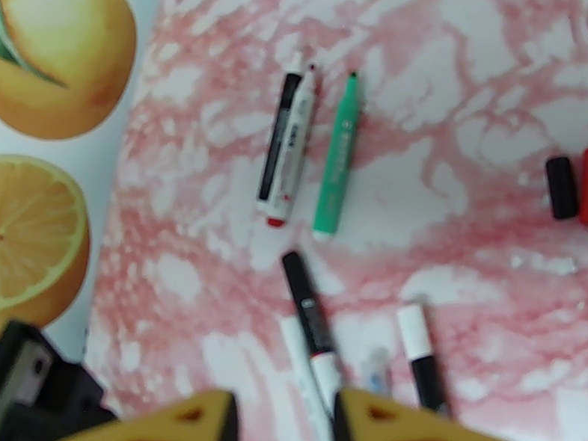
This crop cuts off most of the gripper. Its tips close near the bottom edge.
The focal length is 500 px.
Sideways distance, fingertips to the green pen at pixel (347, 117) (cm)? 4.0 cm to the right
Is the white red-ended pen at pixel (287, 176) less than 10 cm from where the fingers end? (Y/N) N
How much more must the gripper move forward for its fingers to be level with the green pen at pixel (347, 117) (cm)? 26.7 cm
